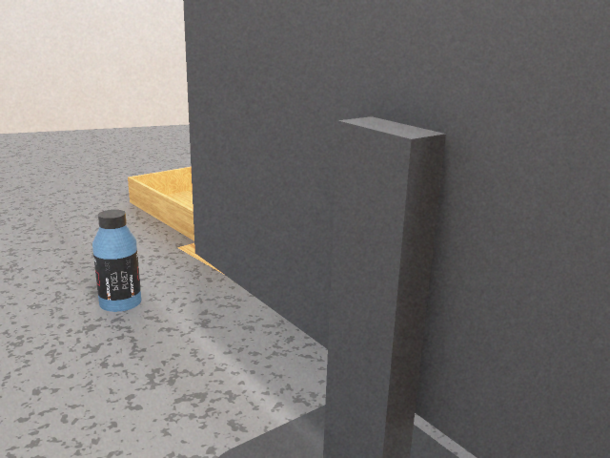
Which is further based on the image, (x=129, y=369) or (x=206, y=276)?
(x=206, y=276)

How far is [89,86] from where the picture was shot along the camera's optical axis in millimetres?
3664

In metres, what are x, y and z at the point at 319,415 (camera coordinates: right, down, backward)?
(0.013, 0.160, -0.501)

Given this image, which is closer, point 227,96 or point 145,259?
point 227,96

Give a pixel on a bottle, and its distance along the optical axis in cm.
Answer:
[116,262], 65.9 cm

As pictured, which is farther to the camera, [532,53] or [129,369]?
[129,369]

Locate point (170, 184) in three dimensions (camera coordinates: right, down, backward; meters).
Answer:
(-0.251, -0.083, -1.086)

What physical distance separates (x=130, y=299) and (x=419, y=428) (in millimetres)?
368

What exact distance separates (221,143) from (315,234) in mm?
136

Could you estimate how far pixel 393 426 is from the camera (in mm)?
345

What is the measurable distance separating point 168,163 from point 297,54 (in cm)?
97.7

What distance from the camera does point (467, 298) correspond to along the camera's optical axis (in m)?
0.305

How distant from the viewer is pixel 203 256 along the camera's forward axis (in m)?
0.562

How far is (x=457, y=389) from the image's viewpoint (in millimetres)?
324

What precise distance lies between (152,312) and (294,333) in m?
0.171

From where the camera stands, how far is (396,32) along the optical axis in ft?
1.012

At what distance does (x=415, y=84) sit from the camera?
0.305m

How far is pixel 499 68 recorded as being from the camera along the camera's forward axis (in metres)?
0.263
